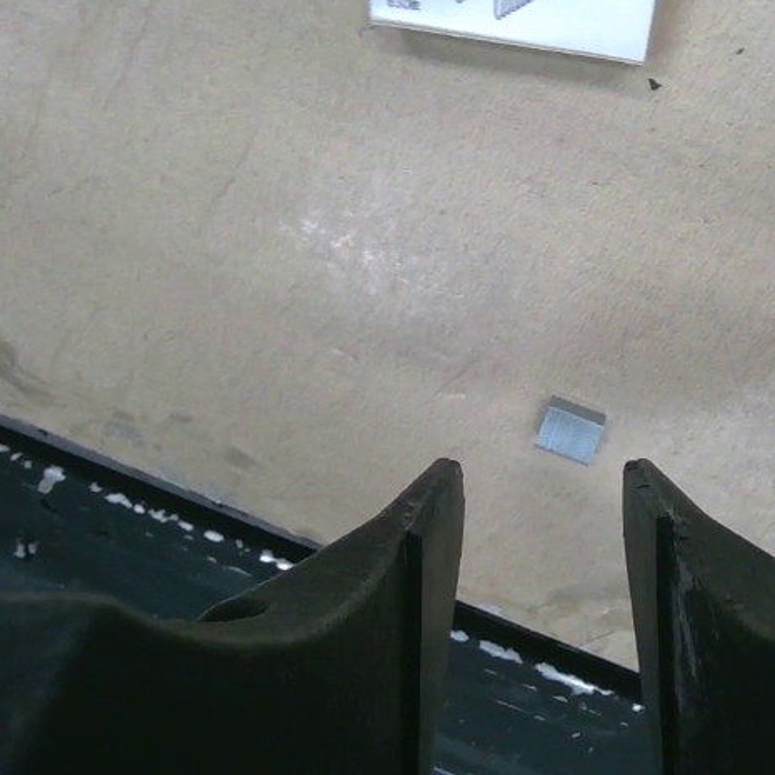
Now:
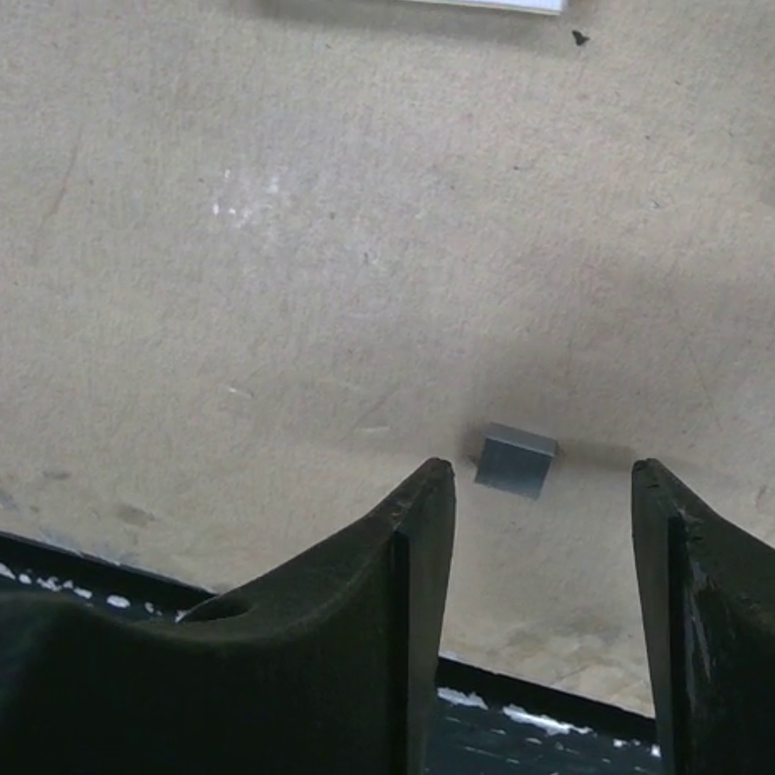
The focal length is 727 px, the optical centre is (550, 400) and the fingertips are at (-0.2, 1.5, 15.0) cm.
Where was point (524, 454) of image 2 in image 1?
[578, 425]
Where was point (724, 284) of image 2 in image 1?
[756, 289]
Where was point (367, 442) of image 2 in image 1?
[446, 406]
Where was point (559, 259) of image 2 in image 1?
[622, 259]
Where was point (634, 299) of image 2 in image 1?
[681, 297]
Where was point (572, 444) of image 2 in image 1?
[620, 419]
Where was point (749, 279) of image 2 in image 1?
out of view
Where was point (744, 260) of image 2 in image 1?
[774, 270]
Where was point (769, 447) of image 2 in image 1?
out of view
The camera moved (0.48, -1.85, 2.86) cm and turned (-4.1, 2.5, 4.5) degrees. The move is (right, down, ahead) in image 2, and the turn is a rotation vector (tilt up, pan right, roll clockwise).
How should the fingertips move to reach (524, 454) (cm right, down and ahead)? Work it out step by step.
Match in image 1: (578, 425)
Lens distortion: small
Without the rotation = (578, 425) rotated by (4.1, -2.5, -4.5) degrees = (546, 372)
Parallax in y = 372 - 454 = -82 px
Pixels from centre = 372 - 400 = -28 px
Depth = (focal length * move down - pixels from centre * move ahead) / parallax = (727 * (-1.85) - (-28) * 2.86) / (-82) = (-1344.95 - (-80.08)) / (-82) = -1264.87 / (-82) = 15.4 cm
Right of the camera = (x - centre x) * depth / focal length = (524 - 550) * 15.4 / 727 = -0.6 cm
Down from the camera = (y - centre y) * depth / focal length = (454 - 400) * 15.4 / 727 = 1.1 cm
Offset = (right, down, depth) - fingertips = (-0.6, 1.1, 15.4) - (-0.2, 1.5, 15.0) = (-0.4, -0.4, 0.4) cm
Would the fingertips close on that exact spot? maybe
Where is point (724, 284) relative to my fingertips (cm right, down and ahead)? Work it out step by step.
Match in image 1: (756, 289)
Lens distortion: small
Without the rotation = (756, 289) rotated by (4.1, -2.5, -4.5) degrees = (713, 222)
Parallax in y = 222 - 284 = -62 px
Pixels from centre = 222 - 400 = -178 px
Depth = (focal length * move down - pixels from centre * move ahead) / parallax = (727 * (-1.85) - (-178) * 2.86) / (-62) = (-1344.95 - (-509.08)) / (-62) = -835.87 / (-62) = 13.5 cm
Right of the camera = (x - centre x) * depth / focal length = (724 - 550) * 13.5 / 727 = 3.2 cm
Down from the camera = (y - centre y) * depth / focal length = (284 - 400) * 13.5 / 727 = -2.2 cm
Offset = (right, down, depth) - fingertips = (3.2, -2.2, 13.5) - (-0.2, 1.5, 15.0) = (3.4, -3.7, -1.5) cm
Would the fingertips close on that exact spot? no
